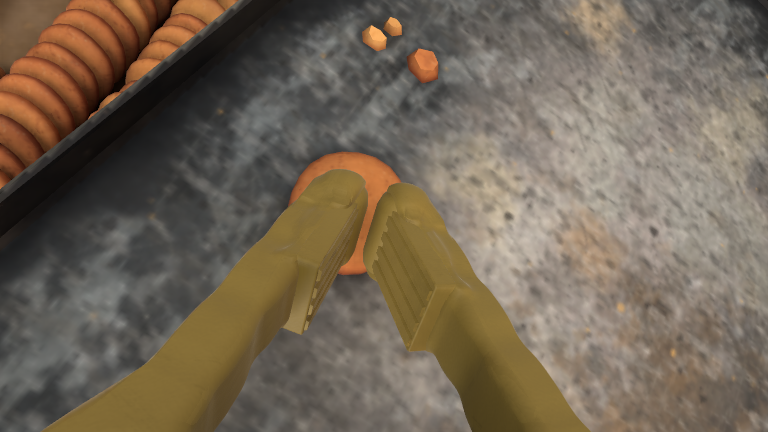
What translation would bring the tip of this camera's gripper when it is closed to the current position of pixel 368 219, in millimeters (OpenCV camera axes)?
(0, 1, 31)

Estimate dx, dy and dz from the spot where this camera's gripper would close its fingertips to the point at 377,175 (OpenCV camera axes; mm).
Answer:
(3, -16, 37)

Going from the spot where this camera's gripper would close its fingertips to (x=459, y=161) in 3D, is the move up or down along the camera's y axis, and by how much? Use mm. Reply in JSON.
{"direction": "up", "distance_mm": 24}

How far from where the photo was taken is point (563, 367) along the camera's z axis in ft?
0.617

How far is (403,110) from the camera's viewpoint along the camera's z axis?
19.3 centimetres

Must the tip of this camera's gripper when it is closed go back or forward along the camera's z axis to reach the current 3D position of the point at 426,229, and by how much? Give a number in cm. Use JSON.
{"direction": "back", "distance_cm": 1.8}

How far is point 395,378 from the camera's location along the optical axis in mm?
169

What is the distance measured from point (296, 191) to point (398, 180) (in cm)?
4.0

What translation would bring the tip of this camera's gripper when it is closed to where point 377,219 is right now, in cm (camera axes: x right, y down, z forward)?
(0.4, 0.1, -1.0)

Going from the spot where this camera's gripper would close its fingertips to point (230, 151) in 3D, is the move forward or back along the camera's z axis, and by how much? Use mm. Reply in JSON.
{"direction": "forward", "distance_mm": 34}

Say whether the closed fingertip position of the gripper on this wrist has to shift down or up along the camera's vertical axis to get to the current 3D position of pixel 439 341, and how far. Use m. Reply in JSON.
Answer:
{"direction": "down", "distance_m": 0.029}

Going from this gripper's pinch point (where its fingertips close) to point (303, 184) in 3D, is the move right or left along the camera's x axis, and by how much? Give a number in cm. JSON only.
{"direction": "left", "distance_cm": 2.4}

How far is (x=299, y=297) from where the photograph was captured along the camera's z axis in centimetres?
9.9

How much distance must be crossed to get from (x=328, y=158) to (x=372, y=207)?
0.082 ft

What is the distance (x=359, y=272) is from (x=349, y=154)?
0.045 metres

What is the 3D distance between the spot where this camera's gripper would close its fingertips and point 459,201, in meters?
0.067

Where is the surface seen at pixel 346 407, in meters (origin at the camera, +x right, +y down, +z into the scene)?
(-0.013, 0.068, 0.162)

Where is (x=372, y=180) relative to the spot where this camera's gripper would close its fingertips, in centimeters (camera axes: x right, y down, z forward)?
(0.1, -1.4, 3.5)

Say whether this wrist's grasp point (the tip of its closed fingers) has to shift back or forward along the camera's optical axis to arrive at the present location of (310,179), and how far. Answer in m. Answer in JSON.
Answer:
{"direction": "forward", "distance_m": 0.031}

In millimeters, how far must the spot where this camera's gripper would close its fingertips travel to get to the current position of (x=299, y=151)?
56
